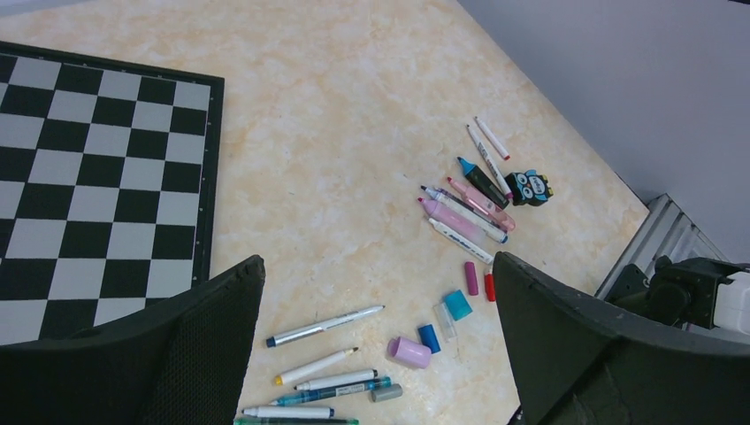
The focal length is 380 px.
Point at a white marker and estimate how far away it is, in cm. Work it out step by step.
Position in the image: (310, 367)
Opposite edges: (275, 382), (358, 349)
Apparent size = √((358 - 275)² + (382 - 349)²) = 89 px
Physical size ≈ 8.7 cm
Depth = focal length × physical size / apparent size = 380 × 8.7 / 89 = 37.1 cm
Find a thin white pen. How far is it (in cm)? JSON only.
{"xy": [495, 172], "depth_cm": 57.4}
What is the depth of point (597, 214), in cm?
63.1
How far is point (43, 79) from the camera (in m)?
0.386
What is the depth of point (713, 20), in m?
0.551
